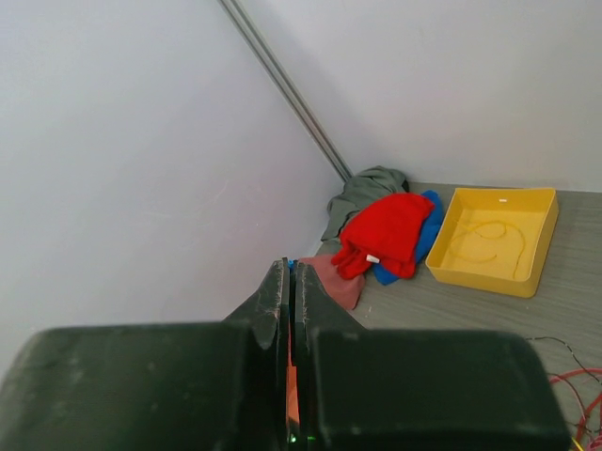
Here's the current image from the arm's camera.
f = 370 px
Say the depth of point <553, 114>. Report lengths in cm.
60.2 cm

Find the distance between point <198, 147> and the camera. Report lengths in cm.
81.6 cm

distance camera point <224, 295>
Report lengths in cm.
91.0 cm

What's the camera's distance to point <111, 60>? Report lengths in cm.
68.6 cm

What distance separates point <358, 337> from the camera? Report lengths in cm.
3.3 cm

Measure point <358, 337> to point <553, 114>, straight line. Report lengths in cm.
72.7 cm

Range to point <467, 239>? Report lengths in cm.
76.3 cm

what is distance of point <206, 162> to the camera
Report lengths in cm.
83.2 cm

